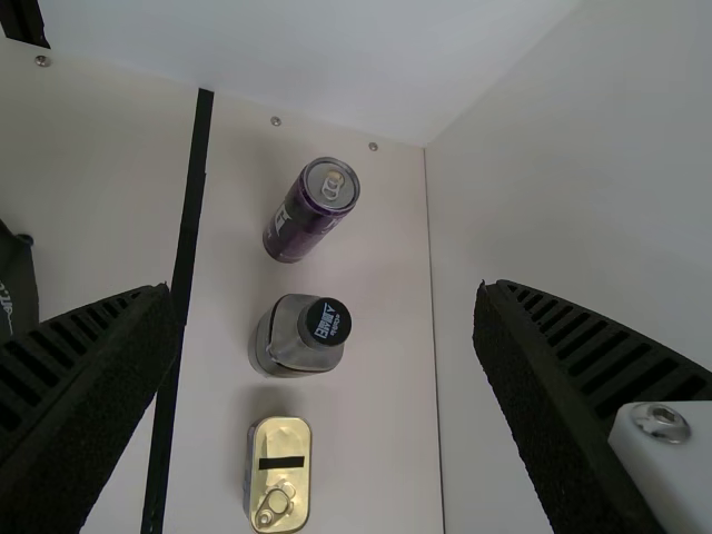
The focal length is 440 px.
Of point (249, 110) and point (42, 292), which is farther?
point (249, 110)

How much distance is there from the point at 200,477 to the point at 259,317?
0.17 meters

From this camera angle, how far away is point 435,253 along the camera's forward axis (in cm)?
59.7

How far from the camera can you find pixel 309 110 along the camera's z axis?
0.58m

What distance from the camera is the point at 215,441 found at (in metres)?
0.43

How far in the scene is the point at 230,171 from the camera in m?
0.52

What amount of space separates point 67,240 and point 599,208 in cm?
49.7

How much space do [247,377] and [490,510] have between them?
285 millimetres

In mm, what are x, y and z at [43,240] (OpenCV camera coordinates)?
(-302, -25, 418)

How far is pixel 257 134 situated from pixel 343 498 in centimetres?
43.7

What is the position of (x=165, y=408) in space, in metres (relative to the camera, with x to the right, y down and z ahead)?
(-0.185, 0.137, 0.419)

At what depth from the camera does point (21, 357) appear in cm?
7.4

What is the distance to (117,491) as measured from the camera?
38.4 cm

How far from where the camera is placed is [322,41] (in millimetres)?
474

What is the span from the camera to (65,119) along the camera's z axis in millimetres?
458

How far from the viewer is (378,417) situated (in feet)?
1.66

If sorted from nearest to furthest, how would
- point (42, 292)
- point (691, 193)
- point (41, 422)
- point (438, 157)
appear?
point (41, 422), point (691, 193), point (42, 292), point (438, 157)

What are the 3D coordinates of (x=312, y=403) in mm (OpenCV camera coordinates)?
(-49, 150, 479)

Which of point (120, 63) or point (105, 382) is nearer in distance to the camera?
point (105, 382)

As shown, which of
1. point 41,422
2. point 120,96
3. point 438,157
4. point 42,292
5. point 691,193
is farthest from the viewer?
point 438,157

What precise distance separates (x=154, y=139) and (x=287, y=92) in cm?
17.0

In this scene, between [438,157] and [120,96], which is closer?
[120,96]

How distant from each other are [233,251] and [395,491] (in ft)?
1.07
